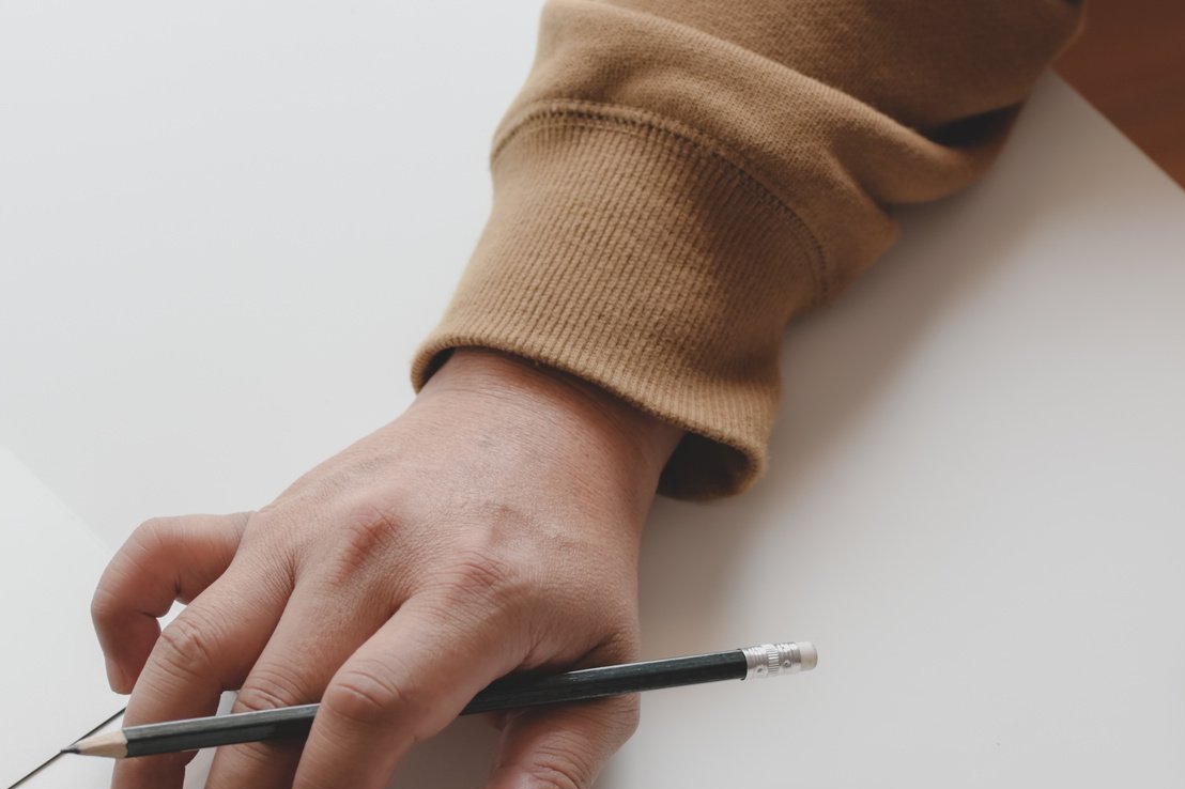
[request] Please work out how wide the ribbed cuff at pixel (x=641, y=281) is.
(1) 10.2 cm
(2) 20.9 cm
(3) 7.2 cm
(4) 14.6 cm
[reply] (1) 10.2 cm
[request] How long is the black pencil?
(1) 10.4 cm
(2) 19.1 cm
(3) 5.7 cm
[reply] (2) 19.1 cm
